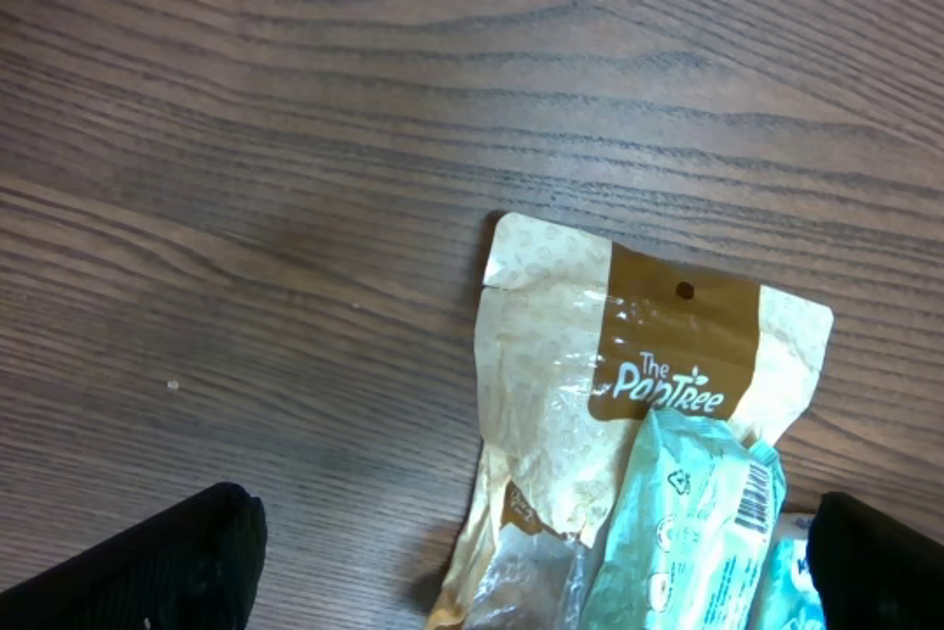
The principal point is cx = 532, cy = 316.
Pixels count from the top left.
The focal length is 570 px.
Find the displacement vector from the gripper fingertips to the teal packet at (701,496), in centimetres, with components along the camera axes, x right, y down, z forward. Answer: (6.1, 3.0, 10.6)
